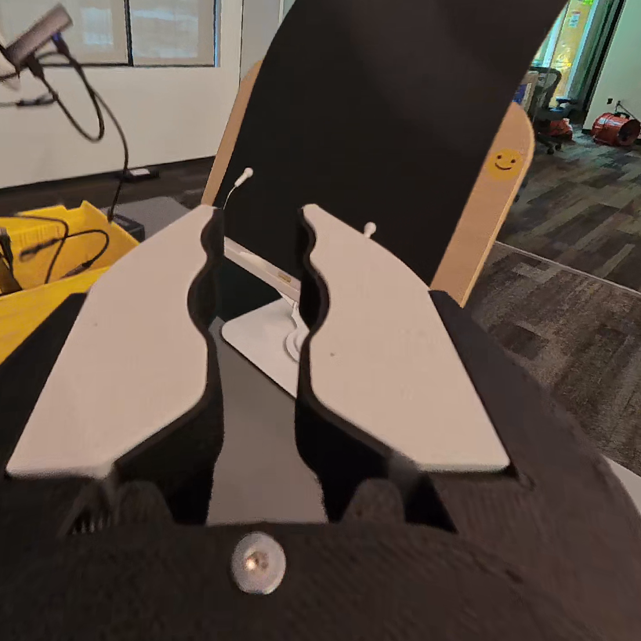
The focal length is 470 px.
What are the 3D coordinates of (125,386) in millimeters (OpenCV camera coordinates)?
(-32, 10, 75)

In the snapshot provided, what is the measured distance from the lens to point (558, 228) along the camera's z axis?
3.214m

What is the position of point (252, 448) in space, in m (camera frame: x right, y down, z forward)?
(-0.071, 0.118, 0.480)

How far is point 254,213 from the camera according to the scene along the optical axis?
0.503 m

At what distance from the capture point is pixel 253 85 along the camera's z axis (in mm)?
505

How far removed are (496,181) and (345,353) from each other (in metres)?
0.330

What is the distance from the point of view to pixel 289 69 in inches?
18.88

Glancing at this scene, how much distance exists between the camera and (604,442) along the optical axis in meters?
1.629

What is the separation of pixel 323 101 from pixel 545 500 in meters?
0.461

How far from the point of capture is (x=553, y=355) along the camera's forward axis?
1979 mm

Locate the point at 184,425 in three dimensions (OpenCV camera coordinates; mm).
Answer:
(-21, 15, 71)

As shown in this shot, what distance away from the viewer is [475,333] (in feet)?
0.299

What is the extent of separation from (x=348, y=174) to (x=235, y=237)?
0.155 metres

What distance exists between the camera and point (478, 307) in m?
2.207

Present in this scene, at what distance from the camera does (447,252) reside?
1.276 feet
